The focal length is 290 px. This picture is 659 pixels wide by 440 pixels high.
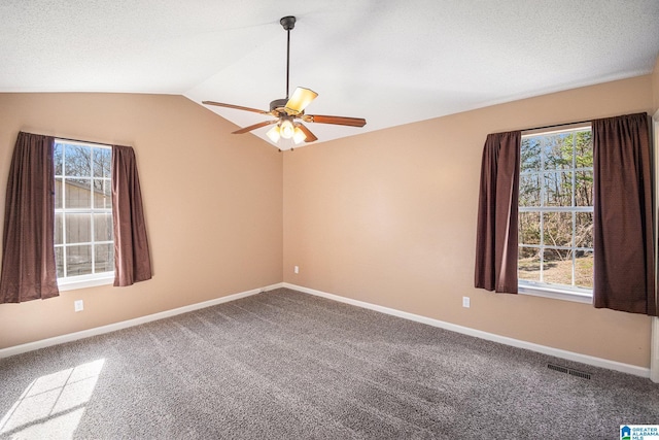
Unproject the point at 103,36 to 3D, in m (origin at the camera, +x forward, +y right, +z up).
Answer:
(2.12, -1.63, 1.32)

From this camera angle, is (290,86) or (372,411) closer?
(372,411)

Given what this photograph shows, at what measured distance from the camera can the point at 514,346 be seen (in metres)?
3.08

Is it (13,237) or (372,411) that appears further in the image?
(13,237)

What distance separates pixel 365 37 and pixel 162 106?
2.87 meters

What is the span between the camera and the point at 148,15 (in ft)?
6.49

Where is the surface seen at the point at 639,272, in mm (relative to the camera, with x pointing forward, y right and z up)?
(2449, 2584, -437)

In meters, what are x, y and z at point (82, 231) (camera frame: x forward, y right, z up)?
(3.46, -2.90, -0.13)

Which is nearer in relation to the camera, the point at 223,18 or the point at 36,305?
the point at 223,18

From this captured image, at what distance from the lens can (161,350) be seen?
118 inches

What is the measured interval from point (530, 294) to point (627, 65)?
2.14m

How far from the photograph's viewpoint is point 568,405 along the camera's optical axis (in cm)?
215

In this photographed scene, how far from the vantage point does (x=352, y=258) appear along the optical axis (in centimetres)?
449

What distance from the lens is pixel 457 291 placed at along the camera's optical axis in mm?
3482

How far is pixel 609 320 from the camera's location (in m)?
2.64

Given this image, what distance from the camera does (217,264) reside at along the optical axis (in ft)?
14.7

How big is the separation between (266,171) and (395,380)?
12.5 feet

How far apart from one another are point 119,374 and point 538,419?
329 cm

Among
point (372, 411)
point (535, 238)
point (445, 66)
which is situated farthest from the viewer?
point (535, 238)

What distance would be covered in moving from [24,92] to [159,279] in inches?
94.5

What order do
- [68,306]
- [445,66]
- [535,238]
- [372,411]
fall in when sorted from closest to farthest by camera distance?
[372,411], [445,66], [68,306], [535,238]

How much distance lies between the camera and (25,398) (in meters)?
2.24

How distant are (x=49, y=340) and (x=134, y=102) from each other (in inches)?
111
